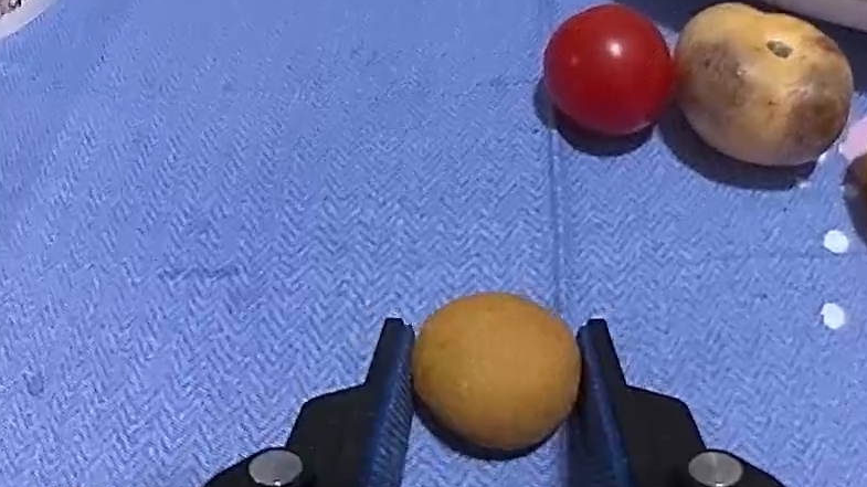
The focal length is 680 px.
> To back away from the brownish fruit at x=763, y=81, should the gripper move toward the left or right side of the image?
Left
> Tearing strips off a print of this image starting at its top, which of the small tan round fruit at x=498, y=371 or the brownish fruit at x=763, y=81 is torn away first?
The brownish fruit
> An arrow drawn on the photo from the brownish fruit at x=763, y=81 to the red tomato at x=609, y=70 points which way horizontally, left or right?
Left
> Would the centre of the photo get closer to the red tomato at x=609, y=70 if the red tomato at x=609, y=70 were nudged slightly rightward?
No
